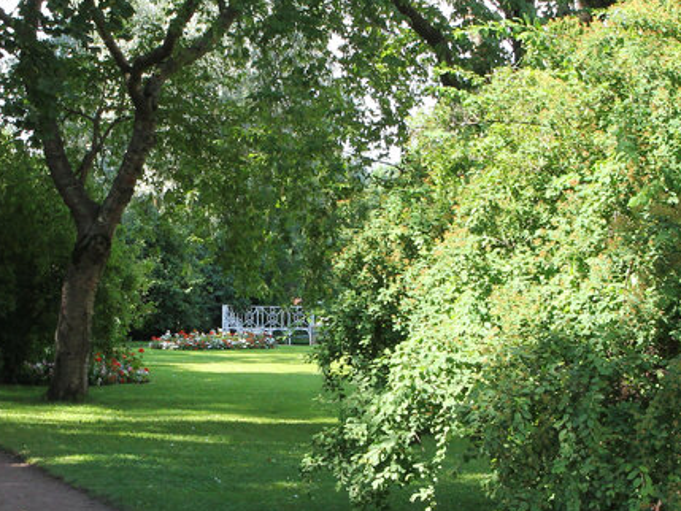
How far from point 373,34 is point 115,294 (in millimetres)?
10495

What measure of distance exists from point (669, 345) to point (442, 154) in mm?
2950

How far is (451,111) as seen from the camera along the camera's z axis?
11604mm

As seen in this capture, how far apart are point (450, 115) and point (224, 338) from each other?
3734 cm

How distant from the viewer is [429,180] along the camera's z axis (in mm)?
9801

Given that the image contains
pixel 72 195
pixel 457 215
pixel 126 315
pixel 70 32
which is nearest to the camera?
pixel 457 215

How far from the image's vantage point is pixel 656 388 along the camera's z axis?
6058 mm

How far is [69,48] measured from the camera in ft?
61.4

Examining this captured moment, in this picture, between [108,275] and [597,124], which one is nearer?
[597,124]

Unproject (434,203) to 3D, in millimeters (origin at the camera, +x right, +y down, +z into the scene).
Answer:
(613, -335, 9241)

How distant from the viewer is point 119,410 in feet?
70.3

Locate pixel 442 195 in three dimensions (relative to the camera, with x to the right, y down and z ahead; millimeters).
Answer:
(651, -378, 9041)

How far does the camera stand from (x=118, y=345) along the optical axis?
90.7ft

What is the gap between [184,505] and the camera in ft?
39.7

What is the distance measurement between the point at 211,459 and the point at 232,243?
27.3 feet

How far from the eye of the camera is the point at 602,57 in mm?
7245

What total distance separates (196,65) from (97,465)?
9692 mm

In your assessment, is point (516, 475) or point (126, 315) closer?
point (516, 475)

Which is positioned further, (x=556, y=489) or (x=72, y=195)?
(x=72, y=195)

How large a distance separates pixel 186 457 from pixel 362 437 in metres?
7.14

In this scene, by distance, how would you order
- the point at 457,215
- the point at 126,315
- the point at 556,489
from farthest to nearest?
the point at 126,315 > the point at 457,215 > the point at 556,489

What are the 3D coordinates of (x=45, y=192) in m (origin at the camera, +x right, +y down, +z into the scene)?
(-5.39, -1.14, 25.35)

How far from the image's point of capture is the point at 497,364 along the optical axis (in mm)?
6460
